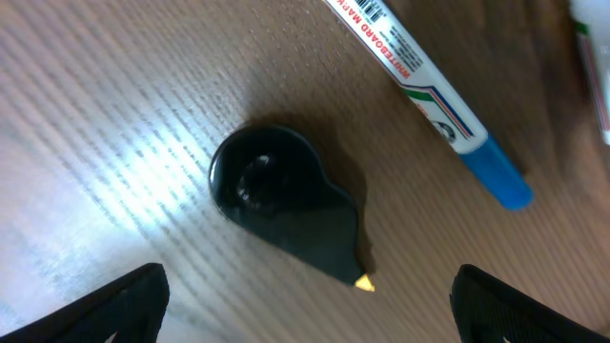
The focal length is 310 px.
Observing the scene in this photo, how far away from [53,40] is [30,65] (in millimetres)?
14

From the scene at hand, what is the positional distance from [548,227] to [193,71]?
18.8 centimetres

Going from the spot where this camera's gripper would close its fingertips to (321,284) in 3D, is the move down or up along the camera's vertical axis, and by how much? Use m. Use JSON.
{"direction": "down", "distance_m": 0.024}

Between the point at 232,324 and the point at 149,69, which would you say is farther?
the point at 232,324

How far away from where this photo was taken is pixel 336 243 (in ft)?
0.457

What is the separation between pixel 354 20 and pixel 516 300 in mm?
102

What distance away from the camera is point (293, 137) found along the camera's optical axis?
0.120 meters

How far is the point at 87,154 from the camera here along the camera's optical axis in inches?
5.27

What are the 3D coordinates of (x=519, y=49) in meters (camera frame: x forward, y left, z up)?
(0.134, -0.093, 0.054)

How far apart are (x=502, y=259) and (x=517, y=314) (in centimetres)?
11.2

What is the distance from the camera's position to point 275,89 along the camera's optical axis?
13.2cm

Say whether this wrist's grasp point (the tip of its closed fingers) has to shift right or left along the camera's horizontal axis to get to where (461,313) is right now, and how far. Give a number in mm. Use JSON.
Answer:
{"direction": "right", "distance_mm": 46}

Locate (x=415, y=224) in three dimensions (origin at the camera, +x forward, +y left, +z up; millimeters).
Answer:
(153, -53, -26)

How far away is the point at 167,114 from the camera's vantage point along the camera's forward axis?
0.132 metres

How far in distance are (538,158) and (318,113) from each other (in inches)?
4.29

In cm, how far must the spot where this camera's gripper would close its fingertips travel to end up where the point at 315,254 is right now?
4.4

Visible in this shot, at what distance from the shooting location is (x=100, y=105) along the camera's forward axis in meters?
0.129

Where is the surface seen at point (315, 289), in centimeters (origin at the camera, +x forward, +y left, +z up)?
(15.9, -0.4, -6.0)

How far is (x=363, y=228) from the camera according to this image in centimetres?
15.2

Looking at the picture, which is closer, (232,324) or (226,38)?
(226,38)

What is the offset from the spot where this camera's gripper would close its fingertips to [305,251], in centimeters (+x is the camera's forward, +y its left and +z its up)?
(4.1, 0.0, -0.1)

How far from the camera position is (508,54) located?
135 millimetres

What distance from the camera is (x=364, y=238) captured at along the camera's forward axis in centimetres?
15.3

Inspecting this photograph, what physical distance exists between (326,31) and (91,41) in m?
0.095

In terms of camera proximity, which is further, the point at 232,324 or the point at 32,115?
the point at 232,324
